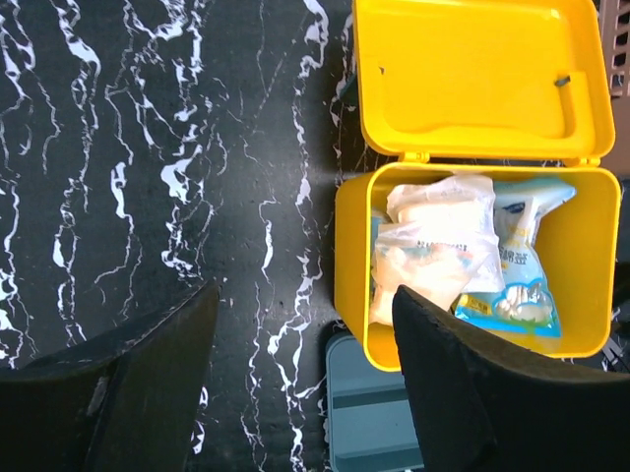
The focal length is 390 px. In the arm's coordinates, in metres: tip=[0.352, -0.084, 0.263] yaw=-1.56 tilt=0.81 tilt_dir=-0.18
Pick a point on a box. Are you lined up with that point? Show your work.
Box: at (473, 79)
Going straight down, the gripper lands at: (261, 237)
Error right in the picture ≈ 0.179 m
Error up in the picture ≈ 0.141 m
Picture right, in the arm's axes = (cos(yaw), sin(yaw)) = (cos(-1.56), sin(-1.56)) = (0.011, -1.000)
Picture up, in the arm's axes = (-sin(yaw), cos(yaw)) = (1.000, 0.011)
Move = error right * picture right + error up * picture up = 0.179 * (0.011, -1.000) + 0.141 * (1.000, 0.011) = (0.143, -0.177) m
Target = tip + move = (0.352, -0.084) + (0.143, -0.177) = (0.495, -0.261) m
Length of the move = sqrt(0.143^2 + (-0.177)^2) = 0.228 m
Lined up (within 0.02 m)? 0.228 >= 0.02, so no
